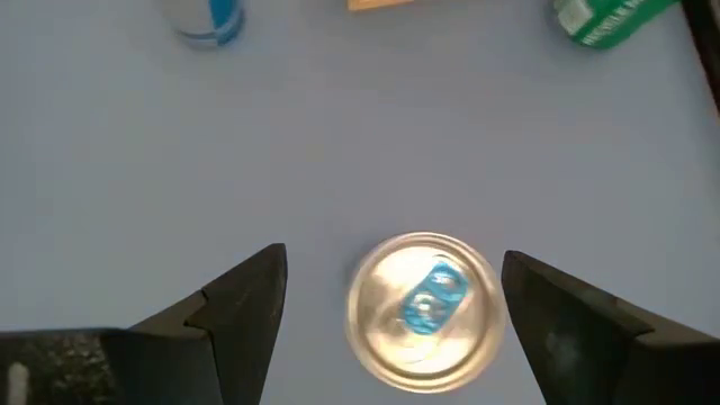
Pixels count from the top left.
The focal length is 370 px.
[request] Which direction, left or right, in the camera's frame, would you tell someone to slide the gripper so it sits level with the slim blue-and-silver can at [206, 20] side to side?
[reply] left
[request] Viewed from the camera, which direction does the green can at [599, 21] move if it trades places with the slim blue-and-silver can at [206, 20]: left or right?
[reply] left
